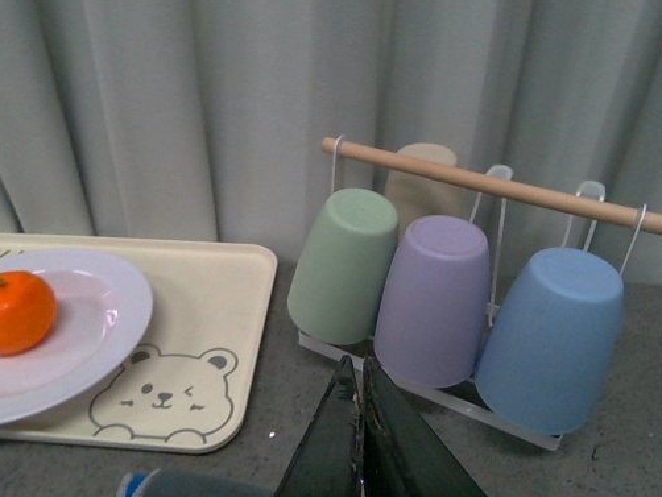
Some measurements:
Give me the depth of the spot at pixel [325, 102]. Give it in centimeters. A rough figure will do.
Somewhere near 49 centimeters.

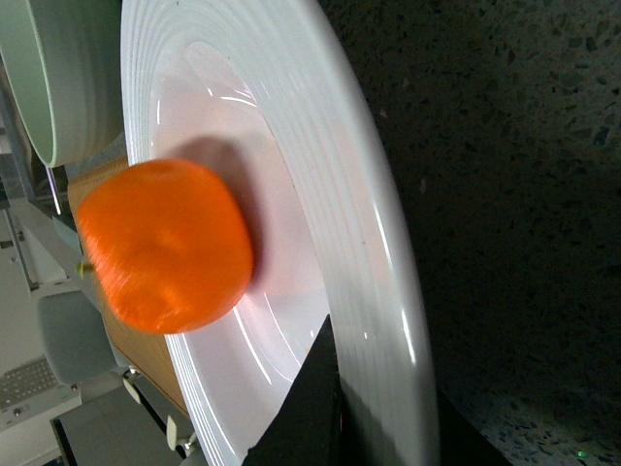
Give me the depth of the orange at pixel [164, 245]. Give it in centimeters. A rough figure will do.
Somewhere near 13 centimeters.

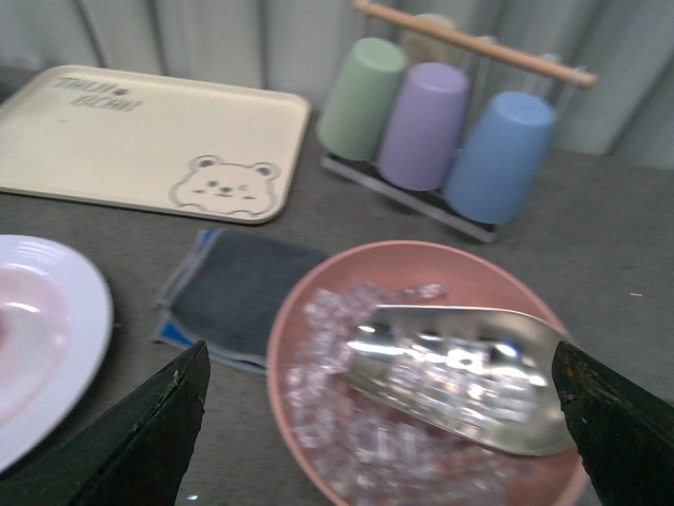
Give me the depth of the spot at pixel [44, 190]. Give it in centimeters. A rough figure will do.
Somewhere near 45 centimeters.

